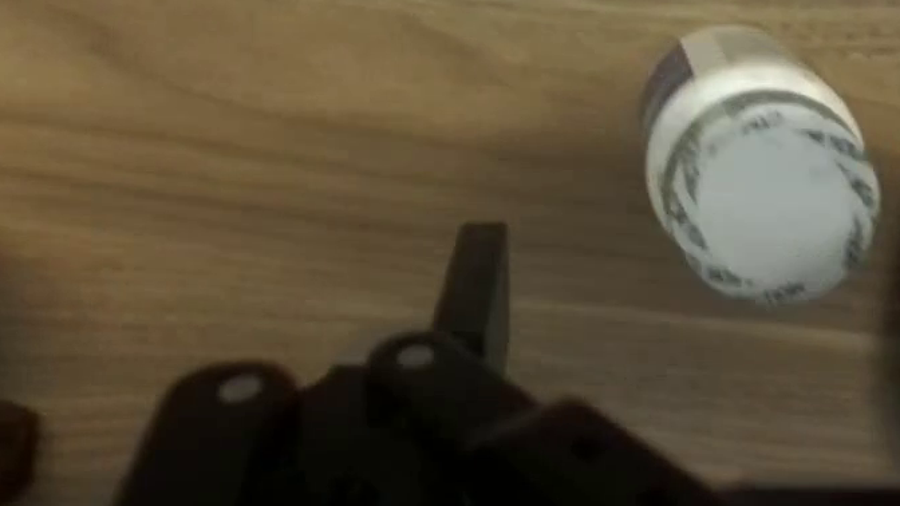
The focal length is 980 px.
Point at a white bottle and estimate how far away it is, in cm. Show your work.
Position in the image: (765, 193)
Edges: (653, 205), (857, 124)
Size in the image = sqrt((857 - 653)^2 + (205 - 124)^2) = 219 px
Real size ≈ 4.1 cm
Distance from the camera = focal length * real size / size in the image = 980 * 4.1 / 219 = 18.3 cm
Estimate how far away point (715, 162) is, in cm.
17.9
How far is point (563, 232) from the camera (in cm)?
27.4
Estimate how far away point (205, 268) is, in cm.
28.1
